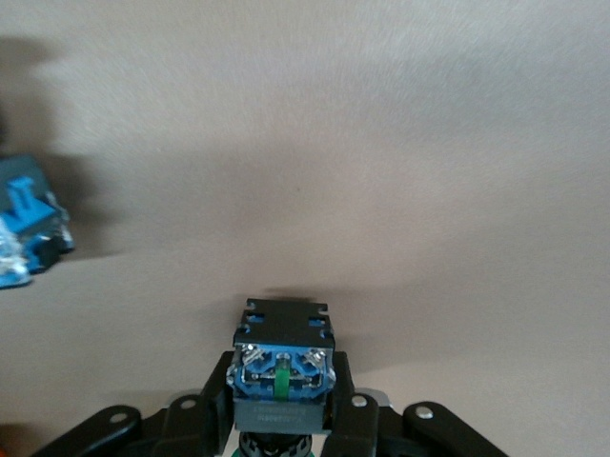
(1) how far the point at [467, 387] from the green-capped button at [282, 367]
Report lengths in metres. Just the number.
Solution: 0.10
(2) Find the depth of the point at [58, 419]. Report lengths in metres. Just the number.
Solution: 0.17
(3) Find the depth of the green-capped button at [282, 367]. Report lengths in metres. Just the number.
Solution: 0.12
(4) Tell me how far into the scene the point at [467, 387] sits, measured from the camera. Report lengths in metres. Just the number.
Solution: 0.18
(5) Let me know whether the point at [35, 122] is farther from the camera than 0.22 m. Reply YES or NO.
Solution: NO.
